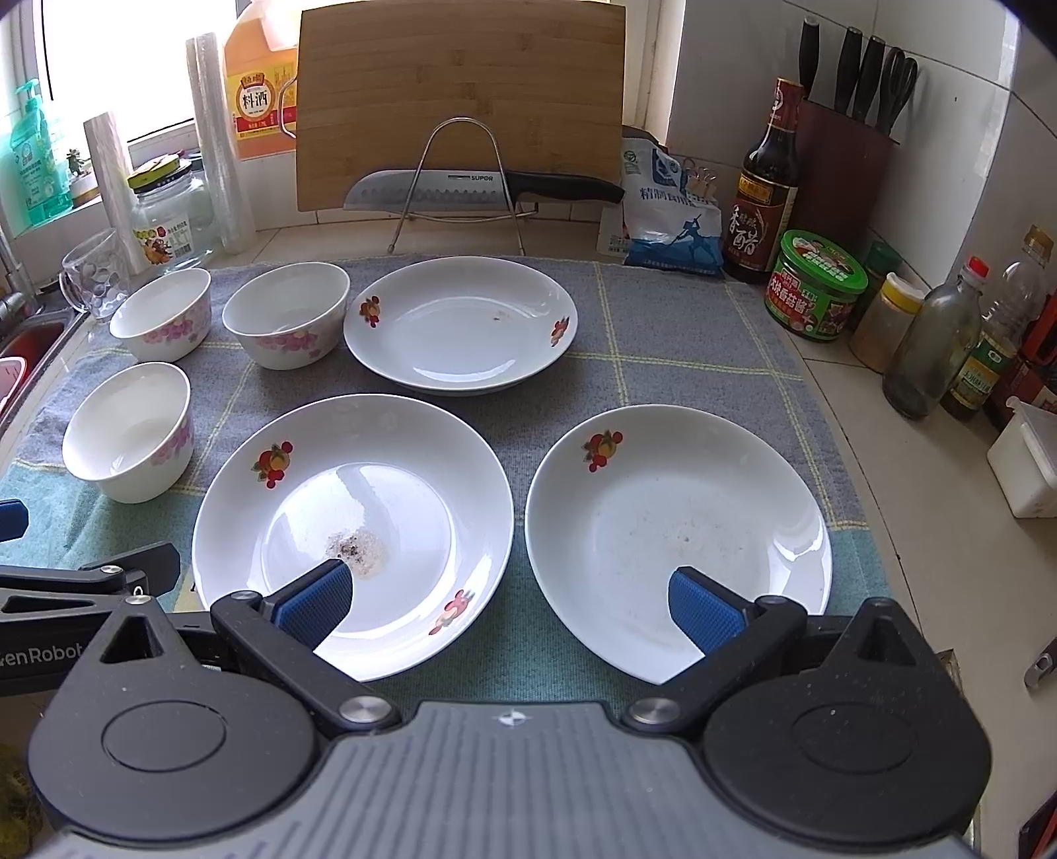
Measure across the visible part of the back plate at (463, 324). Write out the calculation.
Physical size ≈ 18.0 cm
Opposite edges: (345, 325), (577, 325)
Size in the image = 577 − 345 = 232 px
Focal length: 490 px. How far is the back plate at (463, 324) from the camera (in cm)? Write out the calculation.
Distance = focal length × physical size / size in the image = 490 × 18.0 / 232 = 38.0 cm
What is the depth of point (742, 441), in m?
0.30
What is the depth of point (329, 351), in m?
0.37
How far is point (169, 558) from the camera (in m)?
0.15
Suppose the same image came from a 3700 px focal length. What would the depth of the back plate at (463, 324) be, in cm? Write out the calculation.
Distance = focal length × physical size / size in the image = 3700 × 18.0 / 232 = 287.1 cm
